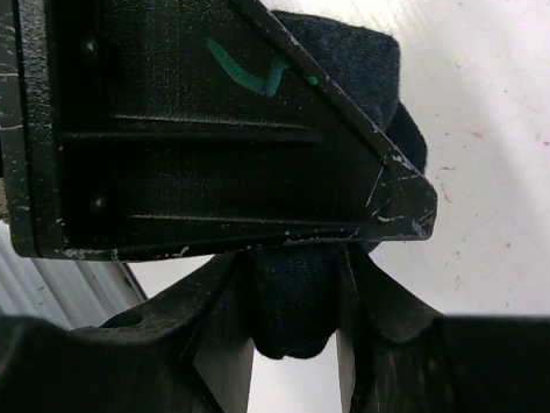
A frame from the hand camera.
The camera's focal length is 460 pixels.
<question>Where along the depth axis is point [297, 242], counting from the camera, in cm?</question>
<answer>10.5</answer>
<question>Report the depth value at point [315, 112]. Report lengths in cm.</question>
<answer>9.7</answer>
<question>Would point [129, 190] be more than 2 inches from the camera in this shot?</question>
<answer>yes</answer>
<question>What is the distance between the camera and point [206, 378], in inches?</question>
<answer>3.0</answer>
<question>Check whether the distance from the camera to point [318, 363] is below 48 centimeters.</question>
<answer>yes</answer>
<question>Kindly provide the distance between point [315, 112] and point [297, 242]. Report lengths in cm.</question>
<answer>3.0</answer>
